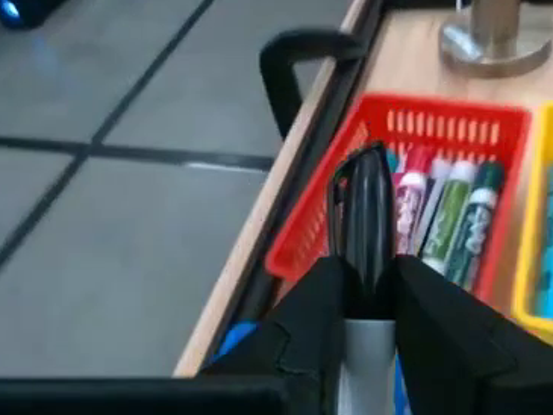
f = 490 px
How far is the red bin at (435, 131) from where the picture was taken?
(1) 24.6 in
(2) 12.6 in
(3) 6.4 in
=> 2
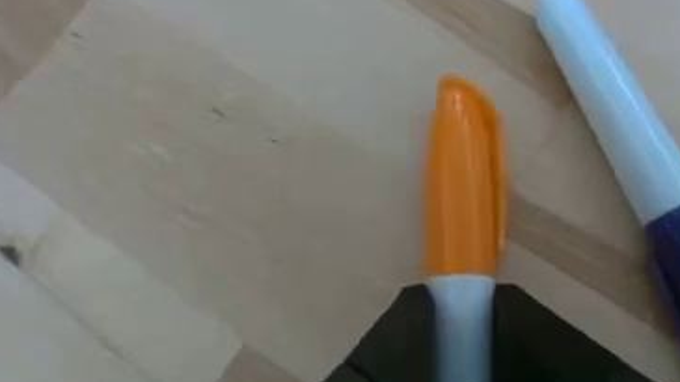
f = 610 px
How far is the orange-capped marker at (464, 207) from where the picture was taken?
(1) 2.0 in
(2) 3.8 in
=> 2
